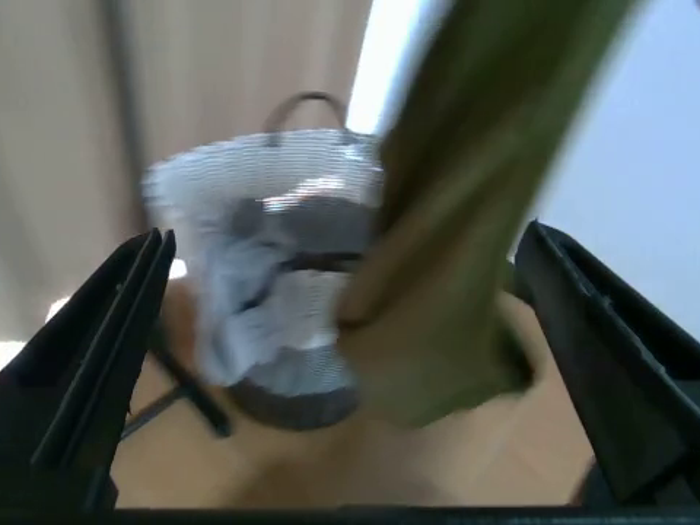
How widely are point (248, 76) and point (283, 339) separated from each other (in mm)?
605

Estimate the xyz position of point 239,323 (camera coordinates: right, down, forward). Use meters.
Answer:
(-0.137, 0.073, 0.574)

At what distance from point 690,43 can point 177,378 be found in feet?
3.729

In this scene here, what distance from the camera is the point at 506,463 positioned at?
974 mm

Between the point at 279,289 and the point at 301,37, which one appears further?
the point at 301,37

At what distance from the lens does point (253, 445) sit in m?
0.871

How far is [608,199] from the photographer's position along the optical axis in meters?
1.125

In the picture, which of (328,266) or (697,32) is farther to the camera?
(697,32)

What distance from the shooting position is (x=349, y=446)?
35.96 inches

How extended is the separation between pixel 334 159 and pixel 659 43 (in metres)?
0.647

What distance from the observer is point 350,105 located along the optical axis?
1.366 meters

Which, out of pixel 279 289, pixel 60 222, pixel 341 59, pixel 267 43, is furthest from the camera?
pixel 341 59

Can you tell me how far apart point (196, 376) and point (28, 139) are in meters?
0.513

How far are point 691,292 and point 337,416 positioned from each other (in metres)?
0.833

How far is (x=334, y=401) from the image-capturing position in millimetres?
854

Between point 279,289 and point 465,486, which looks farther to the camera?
point 465,486

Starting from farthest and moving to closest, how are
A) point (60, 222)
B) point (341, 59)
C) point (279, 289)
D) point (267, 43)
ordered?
point (341, 59) → point (267, 43) → point (60, 222) → point (279, 289)

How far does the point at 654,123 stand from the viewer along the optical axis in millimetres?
1006

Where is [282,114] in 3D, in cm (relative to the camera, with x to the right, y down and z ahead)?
(-16.7, -35.6, 113.2)

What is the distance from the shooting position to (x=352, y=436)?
92.9 centimetres

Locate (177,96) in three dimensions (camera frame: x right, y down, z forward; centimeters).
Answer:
(-32.2, -30.7, 85.6)

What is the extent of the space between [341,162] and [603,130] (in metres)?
0.601

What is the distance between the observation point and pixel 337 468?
2.884ft
